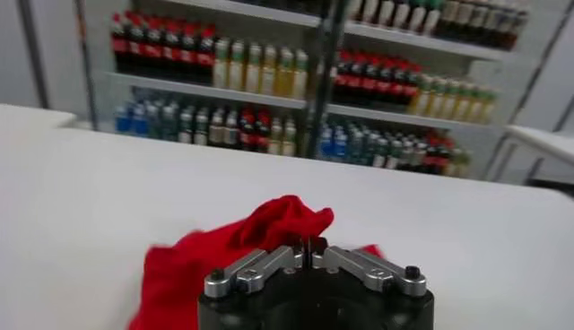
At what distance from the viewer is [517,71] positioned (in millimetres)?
1380

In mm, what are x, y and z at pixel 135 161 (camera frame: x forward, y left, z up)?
(517, 272, 11)

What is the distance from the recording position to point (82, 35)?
1082 mm

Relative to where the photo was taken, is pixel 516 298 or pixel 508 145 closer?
pixel 516 298

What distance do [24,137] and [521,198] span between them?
1.046m

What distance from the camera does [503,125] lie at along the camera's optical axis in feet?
4.606

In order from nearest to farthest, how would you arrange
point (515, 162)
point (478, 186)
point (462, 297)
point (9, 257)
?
1. point (9, 257)
2. point (462, 297)
3. point (478, 186)
4. point (515, 162)

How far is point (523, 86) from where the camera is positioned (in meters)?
1.346

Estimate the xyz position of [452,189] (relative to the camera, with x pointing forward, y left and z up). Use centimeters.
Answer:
(65.8, -36.5, -4.9)

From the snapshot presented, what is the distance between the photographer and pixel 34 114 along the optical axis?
606 mm

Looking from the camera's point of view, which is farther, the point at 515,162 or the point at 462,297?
the point at 515,162

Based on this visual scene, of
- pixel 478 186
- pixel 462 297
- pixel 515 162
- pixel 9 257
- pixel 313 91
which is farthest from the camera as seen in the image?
pixel 515 162

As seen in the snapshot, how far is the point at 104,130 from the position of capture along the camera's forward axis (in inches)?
50.58

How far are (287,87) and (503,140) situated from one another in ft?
3.460

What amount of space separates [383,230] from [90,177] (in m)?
0.477

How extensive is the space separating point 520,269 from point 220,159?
55.0 cm

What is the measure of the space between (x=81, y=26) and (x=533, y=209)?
1504mm

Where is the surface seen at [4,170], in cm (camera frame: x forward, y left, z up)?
(43.6, 42.8, -0.4)

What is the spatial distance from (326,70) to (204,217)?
3.191 ft

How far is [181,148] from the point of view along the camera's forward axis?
1.937 ft

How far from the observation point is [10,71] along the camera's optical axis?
1.688 meters

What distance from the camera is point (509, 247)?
1.669 ft

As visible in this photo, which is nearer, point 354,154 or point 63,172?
point 63,172
